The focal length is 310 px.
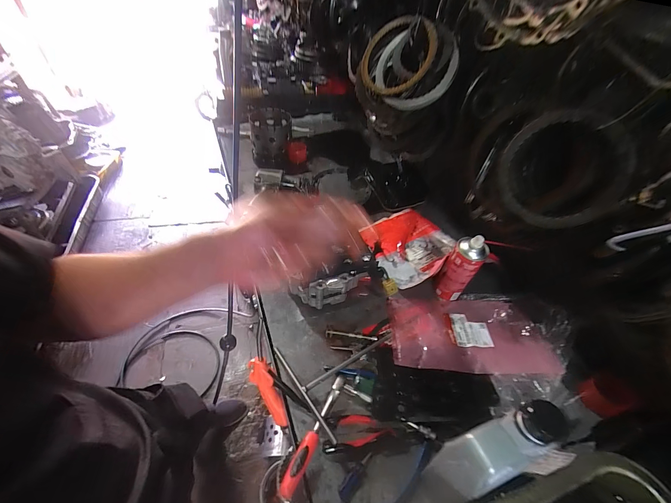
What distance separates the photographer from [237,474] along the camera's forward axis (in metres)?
1.105

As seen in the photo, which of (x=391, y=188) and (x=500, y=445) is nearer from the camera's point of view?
(x=500, y=445)

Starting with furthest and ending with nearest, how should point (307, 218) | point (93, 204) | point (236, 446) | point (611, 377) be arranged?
1. point (93, 204)
2. point (236, 446)
3. point (611, 377)
4. point (307, 218)

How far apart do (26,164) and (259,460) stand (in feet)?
6.456

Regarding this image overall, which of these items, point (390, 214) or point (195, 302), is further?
point (195, 302)

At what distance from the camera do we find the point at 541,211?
51.4 centimetres

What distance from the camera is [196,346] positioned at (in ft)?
4.685

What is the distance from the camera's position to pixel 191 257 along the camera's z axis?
289mm

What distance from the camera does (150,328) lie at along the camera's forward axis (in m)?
1.504

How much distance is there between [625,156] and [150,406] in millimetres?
807

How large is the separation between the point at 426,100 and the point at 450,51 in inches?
3.95

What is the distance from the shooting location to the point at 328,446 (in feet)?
1.598

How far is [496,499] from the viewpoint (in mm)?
347

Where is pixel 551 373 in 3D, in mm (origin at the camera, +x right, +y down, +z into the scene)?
(412, 233, 585)

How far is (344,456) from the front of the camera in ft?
1.607

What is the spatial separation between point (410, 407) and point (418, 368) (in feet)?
0.259

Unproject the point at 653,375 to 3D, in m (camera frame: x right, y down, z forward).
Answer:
(0.571, 0.222, 0.550)

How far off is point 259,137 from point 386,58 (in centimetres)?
56.0

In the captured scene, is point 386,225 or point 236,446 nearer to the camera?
point 386,225

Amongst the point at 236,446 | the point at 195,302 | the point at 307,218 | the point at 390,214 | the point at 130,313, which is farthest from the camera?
the point at 195,302

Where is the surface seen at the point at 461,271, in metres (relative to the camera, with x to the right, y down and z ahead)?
(0.261, 0.042, 0.638)

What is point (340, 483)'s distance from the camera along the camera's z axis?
1.516 ft

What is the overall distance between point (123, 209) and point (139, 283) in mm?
2318
